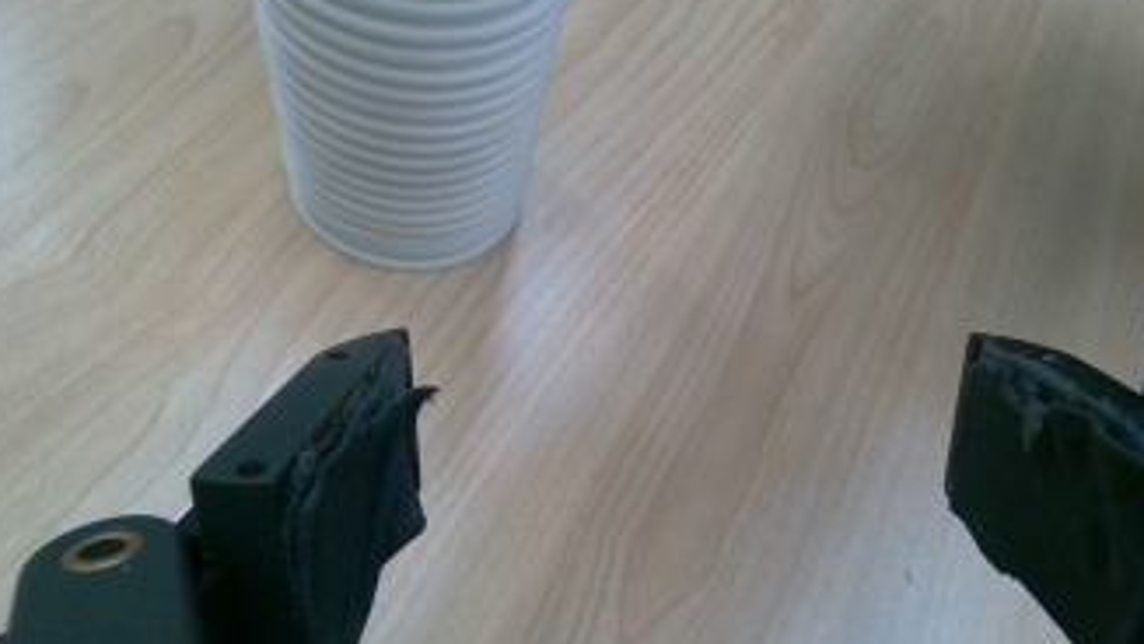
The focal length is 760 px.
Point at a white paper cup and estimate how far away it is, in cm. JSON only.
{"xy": [404, 29], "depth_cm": 15.6}
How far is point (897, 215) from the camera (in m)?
0.286
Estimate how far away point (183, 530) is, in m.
0.069
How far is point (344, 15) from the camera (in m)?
0.155
